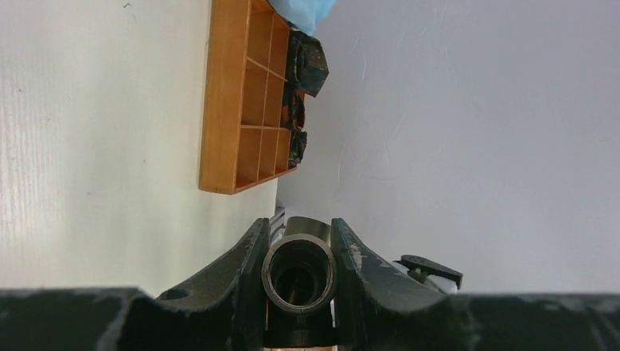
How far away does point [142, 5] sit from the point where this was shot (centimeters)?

approximately 30.1 cm

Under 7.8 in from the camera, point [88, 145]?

no

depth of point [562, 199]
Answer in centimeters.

approximately 77.6 cm

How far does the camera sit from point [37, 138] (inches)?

approximately 8.8 in

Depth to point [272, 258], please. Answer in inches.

approximately 4.4 in

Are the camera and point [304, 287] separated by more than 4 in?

yes

